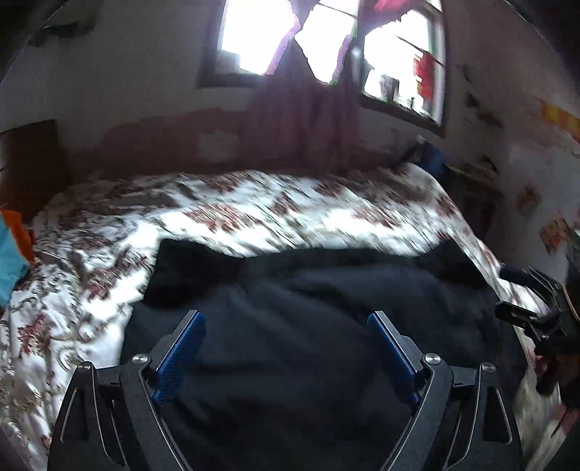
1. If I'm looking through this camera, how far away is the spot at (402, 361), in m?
The depth is 0.073 m.
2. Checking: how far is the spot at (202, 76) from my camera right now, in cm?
Close to 78.7 cm.
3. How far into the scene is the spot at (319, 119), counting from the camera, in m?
It's about 1.009 m away.
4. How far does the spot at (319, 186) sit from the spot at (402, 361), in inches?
roughly 36.4 in
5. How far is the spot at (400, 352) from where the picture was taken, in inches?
3.1 in.
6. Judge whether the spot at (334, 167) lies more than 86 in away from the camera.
No.
